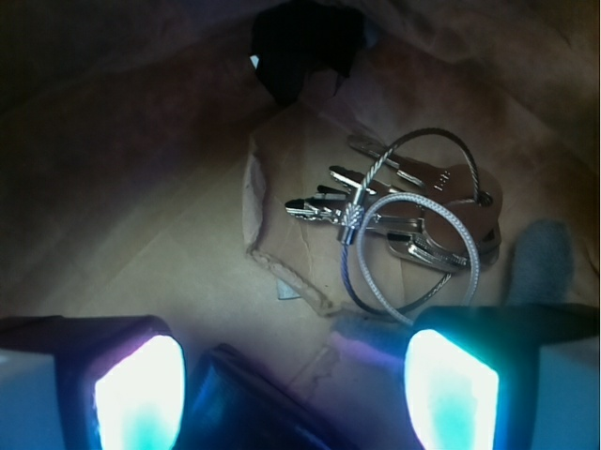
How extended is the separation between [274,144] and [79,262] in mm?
78

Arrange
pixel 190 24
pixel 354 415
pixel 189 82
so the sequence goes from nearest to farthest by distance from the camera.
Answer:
pixel 190 24
pixel 354 415
pixel 189 82

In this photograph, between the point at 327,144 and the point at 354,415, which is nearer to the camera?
the point at 354,415

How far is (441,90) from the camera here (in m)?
0.090

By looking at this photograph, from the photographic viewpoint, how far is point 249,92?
0.113 m

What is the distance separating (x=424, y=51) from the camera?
0.080 m

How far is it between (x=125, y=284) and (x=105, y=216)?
0.081 ft

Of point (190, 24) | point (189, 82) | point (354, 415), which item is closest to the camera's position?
point (190, 24)

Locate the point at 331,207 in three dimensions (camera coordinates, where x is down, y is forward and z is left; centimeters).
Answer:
(-0.6, 9.2, -1.3)

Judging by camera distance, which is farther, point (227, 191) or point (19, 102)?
point (227, 191)

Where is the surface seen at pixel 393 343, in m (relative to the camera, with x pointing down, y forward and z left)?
(0.034, 0.089, -0.032)

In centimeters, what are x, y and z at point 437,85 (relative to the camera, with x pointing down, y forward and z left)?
(-4.3, 9.0, -4.5)

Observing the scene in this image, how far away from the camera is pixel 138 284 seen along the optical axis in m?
0.102

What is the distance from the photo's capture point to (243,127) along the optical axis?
0.116 metres

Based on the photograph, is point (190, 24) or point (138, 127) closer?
point (190, 24)

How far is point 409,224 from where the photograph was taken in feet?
0.296

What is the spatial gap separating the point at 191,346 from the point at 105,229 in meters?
0.050

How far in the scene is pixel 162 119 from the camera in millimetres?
107

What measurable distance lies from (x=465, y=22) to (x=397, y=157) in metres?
0.040

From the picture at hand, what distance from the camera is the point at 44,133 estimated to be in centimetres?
8.6

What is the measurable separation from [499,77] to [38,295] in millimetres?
155

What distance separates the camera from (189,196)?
11.0 centimetres

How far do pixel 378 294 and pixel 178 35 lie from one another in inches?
3.34
